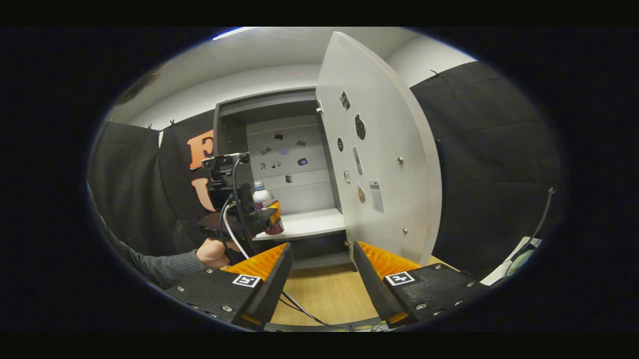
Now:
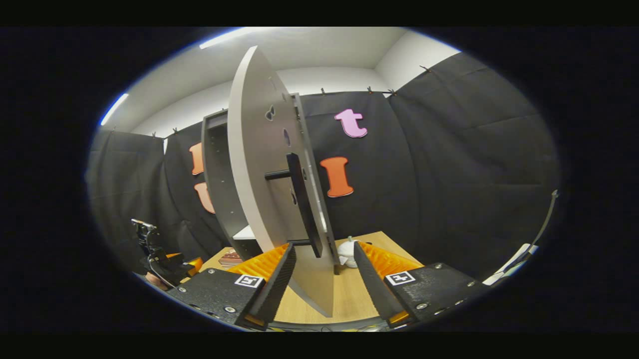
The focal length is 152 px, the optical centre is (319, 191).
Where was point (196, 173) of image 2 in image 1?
[194, 167]
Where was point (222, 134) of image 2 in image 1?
[235, 123]
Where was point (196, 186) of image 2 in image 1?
[194, 182]
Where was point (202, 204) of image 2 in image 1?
[200, 201]
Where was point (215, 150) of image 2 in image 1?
[227, 141]
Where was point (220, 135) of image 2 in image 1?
[233, 124]
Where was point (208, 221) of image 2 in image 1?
[206, 220]
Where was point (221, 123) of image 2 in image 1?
[237, 111]
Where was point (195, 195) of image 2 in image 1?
[193, 192]
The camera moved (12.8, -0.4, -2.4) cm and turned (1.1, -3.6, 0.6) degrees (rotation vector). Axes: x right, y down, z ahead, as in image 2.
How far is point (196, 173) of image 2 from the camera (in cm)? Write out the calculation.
Match in image 1: (194, 167)
Lens distortion: too large to triangulate
Estimated depth ≈ 81.8 cm
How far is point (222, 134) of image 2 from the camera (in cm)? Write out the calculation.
Match in image 1: (235, 123)
Lens distortion: too large to triangulate
Estimated depth ≈ 53.7 cm
